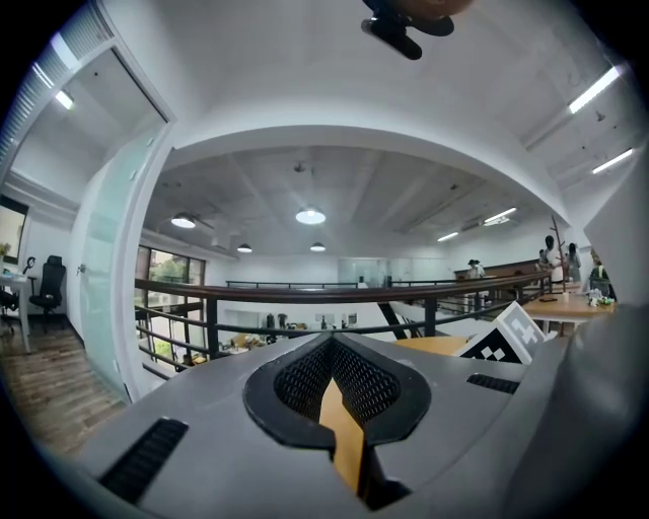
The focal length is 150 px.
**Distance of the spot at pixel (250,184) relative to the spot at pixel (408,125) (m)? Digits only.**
3.58

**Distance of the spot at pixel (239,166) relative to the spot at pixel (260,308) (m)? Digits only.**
5.65

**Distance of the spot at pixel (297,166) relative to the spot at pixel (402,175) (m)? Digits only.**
2.45

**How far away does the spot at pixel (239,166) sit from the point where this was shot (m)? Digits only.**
2.71

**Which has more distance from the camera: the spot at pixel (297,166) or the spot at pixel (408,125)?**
spot at pixel (297,166)

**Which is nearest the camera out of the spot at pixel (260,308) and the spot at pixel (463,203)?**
spot at pixel (463,203)

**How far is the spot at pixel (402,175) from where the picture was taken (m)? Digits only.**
3.17

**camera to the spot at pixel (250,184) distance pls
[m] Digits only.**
3.36

